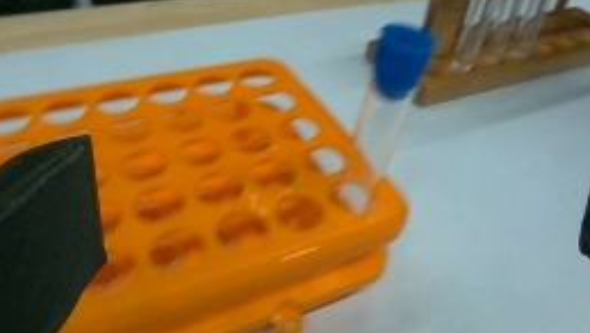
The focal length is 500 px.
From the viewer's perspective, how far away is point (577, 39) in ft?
1.30

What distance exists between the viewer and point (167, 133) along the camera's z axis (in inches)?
8.14

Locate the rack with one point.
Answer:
(552, 23)

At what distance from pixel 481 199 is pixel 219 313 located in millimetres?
160

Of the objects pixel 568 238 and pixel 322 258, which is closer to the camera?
pixel 322 258

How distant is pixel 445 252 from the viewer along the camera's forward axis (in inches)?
9.37

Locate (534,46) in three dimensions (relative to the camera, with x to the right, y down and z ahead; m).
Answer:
(0.186, -0.093, 0.378)

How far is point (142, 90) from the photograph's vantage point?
0.23 metres

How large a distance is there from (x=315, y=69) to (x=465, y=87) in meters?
0.10

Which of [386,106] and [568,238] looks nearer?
[386,106]

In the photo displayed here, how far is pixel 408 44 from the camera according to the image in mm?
141

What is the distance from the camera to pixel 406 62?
0.470 ft

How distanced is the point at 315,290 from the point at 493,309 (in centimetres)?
8.4

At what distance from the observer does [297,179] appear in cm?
19.5

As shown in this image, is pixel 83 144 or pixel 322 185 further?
pixel 322 185

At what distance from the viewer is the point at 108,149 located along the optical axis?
19.6 centimetres

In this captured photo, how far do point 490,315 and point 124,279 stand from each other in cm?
15.1

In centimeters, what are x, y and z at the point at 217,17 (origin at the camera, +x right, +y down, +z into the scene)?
(-6.9, -13.4, 43.8)
